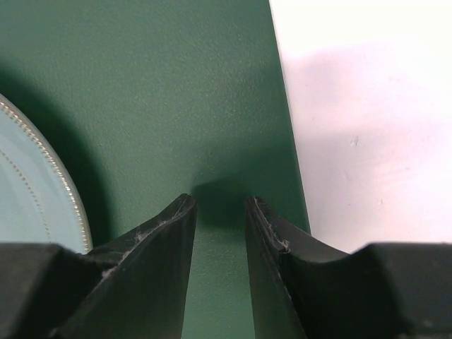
Straight-line range from the fingertips to the plate at [41, 207]: 10.4 centimeters.
